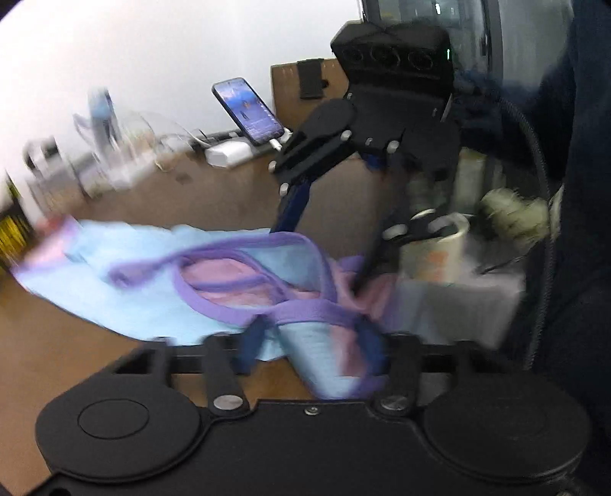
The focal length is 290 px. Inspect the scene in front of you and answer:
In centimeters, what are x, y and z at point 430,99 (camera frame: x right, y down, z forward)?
(8.0, -10.3, 16.1)

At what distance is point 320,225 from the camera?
0.794 feet

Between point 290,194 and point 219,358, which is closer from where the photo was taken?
point 219,358

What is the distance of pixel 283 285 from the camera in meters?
0.175

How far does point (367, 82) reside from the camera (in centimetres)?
18.2

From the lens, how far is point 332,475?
0.038m

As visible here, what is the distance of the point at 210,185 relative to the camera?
355mm

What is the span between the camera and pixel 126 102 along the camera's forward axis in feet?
2.009

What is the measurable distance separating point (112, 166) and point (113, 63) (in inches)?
15.21

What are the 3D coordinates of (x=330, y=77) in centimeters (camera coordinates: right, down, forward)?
(7.0, -65.5, 92.9)

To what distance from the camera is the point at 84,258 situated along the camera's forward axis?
0.233m

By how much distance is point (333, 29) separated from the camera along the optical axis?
92.8 centimetres

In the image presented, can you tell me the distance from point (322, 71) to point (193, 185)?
2.730 feet

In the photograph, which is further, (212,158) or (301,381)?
(212,158)

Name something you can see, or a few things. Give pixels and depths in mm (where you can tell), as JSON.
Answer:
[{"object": "brown table", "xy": [57, 363]}, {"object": "phone", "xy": [248, 111], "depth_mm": 421}, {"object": "paper cup", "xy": [435, 252]}]

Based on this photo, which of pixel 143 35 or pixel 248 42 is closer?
pixel 143 35

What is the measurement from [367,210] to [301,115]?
0.884m

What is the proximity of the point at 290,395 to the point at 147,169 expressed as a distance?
1.821ft
